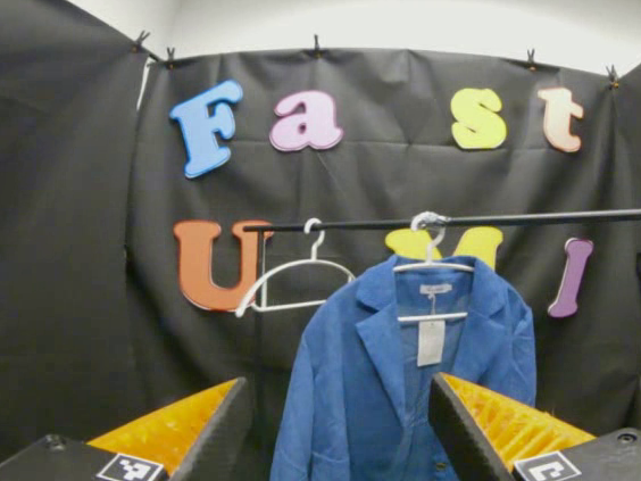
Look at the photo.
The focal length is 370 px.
Prompt: Find the depth of the blue jacket near x=380, y=388. I need it in m. Roughly is fine. Number only.
Response: 0.51

Prompt: At what distance from the camera does the point at x=351, y=241 appear, in m? Roughly is fine. Number only.
Response: 1.02

Prompt: Camera-to-point at x=512, y=312 range, in m? Roughly is fine. Number only.
Response: 0.53

